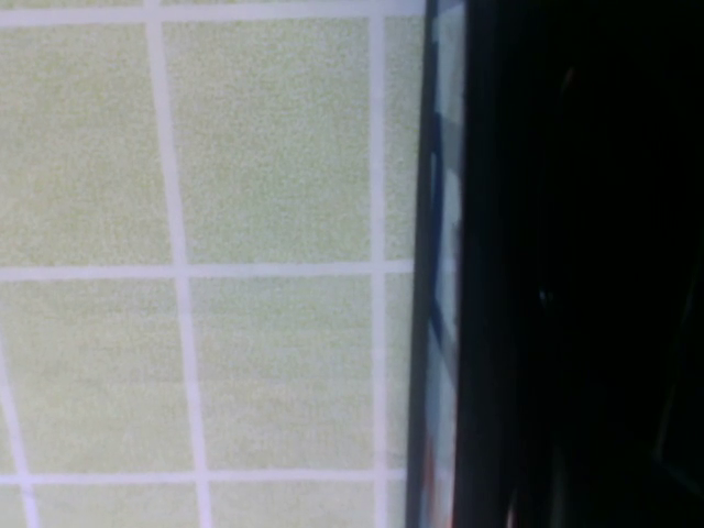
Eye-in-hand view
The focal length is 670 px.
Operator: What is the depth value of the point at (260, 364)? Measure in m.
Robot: 0.142 metres
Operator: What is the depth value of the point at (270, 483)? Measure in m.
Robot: 0.150 metres
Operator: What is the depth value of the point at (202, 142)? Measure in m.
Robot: 0.128 metres
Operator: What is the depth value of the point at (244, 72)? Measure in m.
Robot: 0.124 metres
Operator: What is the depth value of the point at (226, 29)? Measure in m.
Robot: 0.121 metres
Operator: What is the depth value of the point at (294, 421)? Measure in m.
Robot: 0.145 metres
